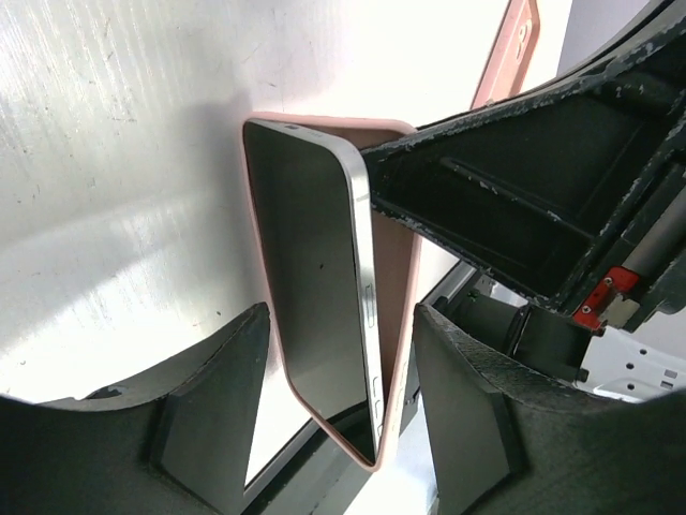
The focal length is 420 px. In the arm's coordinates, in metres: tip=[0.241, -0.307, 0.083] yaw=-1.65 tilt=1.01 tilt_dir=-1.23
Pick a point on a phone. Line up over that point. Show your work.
Phone: pixel (306, 172)
Spot straight below the gripper: (340, 312)
Offset right in the picture ≈ 0.003 m
Offset up in the picture ≈ 0.047 m
Picture right, in the arm's axes = (cos(yaw), sin(yaw)) = (cos(-1.65), sin(-1.65)) = (-0.079, -0.997)
Picture up, in the arm's axes = (-sin(yaw), cos(yaw)) = (0.997, -0.079)
Move = offset right × picture right + offset up × picture up = 0.003 × (-0.079, -0.997) + 0.047 × (0.997, -0.079) = (0.047, -0.007) m
Target = tip + move = (0.241, -0.307) + (0.047, -0.007) = (0.288, -0.314) m
Distance to move = √(0.047² + (-0.007)²) = 0.048 m
Already lined up (within 0.02 m)? 0.048 ≥ 0.02, so no
